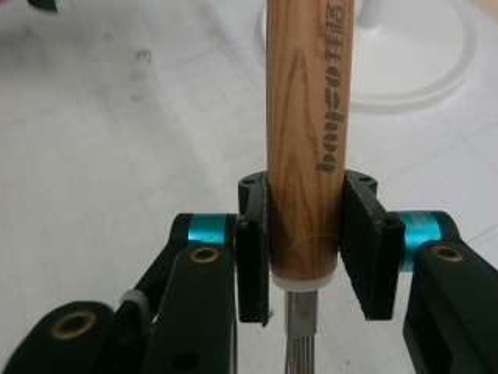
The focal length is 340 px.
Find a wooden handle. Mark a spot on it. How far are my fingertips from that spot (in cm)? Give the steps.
Where the fingertips would meet: pixel (295, 206), depth ≈ 11.2 cm
Wooden handle: pixel (308, 24), depth ≈ 8.0 cm
Ahead = object depth - fingertip depth = 8.0 - 11.2 = -3.2 cm
Right of the fingertips ≈ 0.1 cm
Down from the fingertips ≈ -4.5 cm
Total distance = √(ahead² + right² + down²) = √((-3.2)² + 0.1² + (-4.5)²) = 5.5 cm
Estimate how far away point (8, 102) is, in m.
0.303
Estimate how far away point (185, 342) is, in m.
0.048
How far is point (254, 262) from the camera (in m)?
0.075
